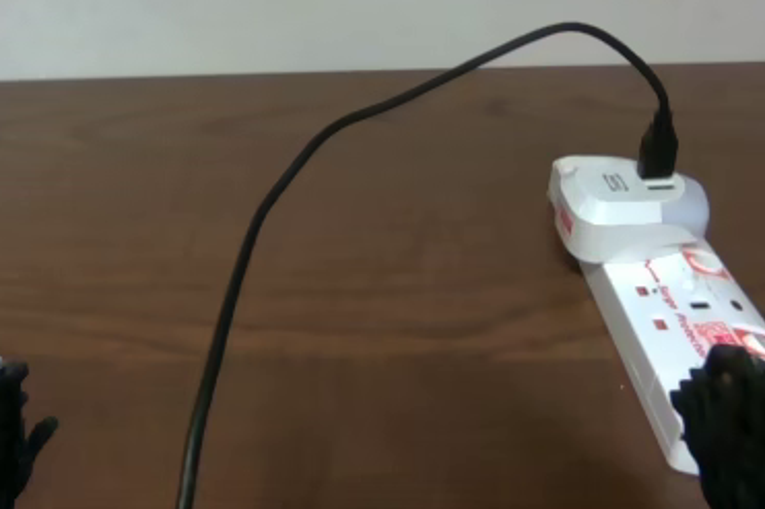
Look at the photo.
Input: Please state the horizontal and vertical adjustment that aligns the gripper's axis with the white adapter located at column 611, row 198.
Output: 128 mm to the right / 74 mm down
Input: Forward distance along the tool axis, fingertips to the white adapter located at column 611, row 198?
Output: approx. 218 mm
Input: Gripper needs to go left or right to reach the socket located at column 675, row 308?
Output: right
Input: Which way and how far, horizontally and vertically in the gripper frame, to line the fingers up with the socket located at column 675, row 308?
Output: 150 mm to the right / 110 mm down
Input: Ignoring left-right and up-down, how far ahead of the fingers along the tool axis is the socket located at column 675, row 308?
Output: approx. 180 mm
